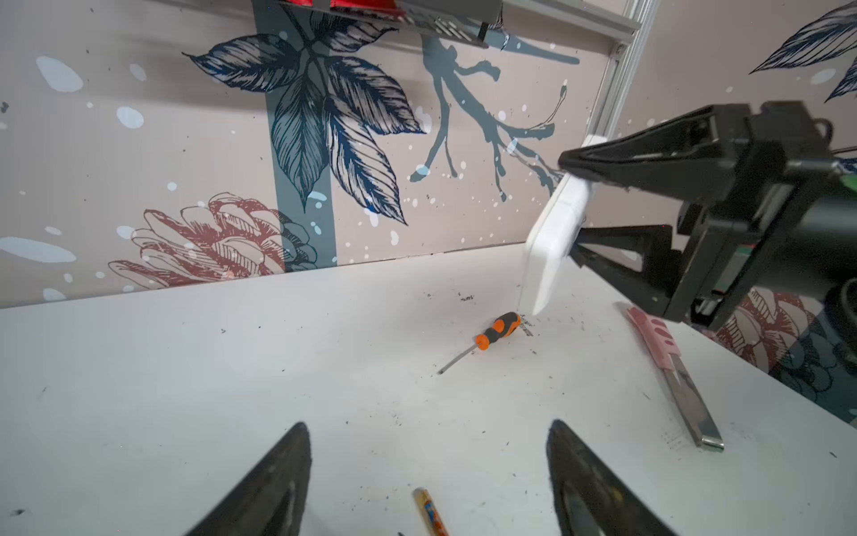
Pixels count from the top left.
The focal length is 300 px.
[request] Lowering the maximum range of a depth filter until one of the white remote control at (554, 241) or the orange-handled screwdriver at (498, 328) is dropped, which goes first?
[reply] the orange-handled screwdriver
[request] Would at least one of these be false in the camera view: 'the white remote control at (554, 241) is right of the gripper', 'the gripper is left of the white remote control at (554, 241)'?
[reply] no
